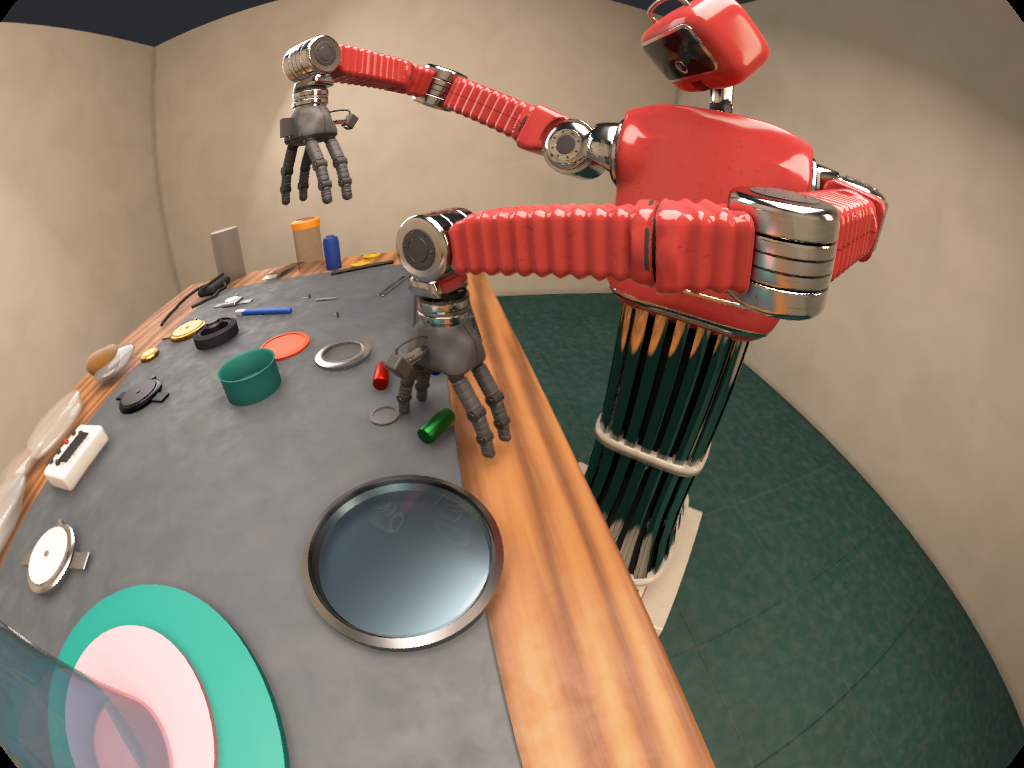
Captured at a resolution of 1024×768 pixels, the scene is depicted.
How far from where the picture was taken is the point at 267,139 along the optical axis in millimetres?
1915

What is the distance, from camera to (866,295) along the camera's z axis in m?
1.26

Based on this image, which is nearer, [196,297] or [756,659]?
[756,659]

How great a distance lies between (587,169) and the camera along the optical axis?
1.831 ft

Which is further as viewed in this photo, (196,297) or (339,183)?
(196,297)

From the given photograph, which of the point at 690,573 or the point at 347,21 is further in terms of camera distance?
the point at 347,21

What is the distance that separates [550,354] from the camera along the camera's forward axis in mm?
2246

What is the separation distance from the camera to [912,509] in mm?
1001

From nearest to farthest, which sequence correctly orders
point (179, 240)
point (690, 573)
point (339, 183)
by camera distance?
point (339, 183)
point (690, 573)
point (179, 240)

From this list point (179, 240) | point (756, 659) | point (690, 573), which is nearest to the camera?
point (756, 659)

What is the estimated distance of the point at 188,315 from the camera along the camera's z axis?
3.004 ft

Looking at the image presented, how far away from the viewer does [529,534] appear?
390 mm

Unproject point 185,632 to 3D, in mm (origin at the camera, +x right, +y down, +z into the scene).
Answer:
(-309, 235, 204)

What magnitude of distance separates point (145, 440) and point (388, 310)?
60.6 cm

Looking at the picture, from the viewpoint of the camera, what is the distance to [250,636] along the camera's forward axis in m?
0.24

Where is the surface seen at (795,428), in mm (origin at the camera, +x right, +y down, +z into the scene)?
(1581, 248, 1685)

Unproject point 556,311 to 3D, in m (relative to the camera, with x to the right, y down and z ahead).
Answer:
(0.337, -0.549, 2.810)

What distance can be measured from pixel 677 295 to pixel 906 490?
185.0 centimetres

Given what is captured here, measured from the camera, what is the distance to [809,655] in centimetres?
71.5

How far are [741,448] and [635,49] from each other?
2.98m

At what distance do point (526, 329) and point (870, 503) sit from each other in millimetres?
2334

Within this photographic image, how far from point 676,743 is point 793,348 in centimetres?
231.1

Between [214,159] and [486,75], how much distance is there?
2117 millimetres
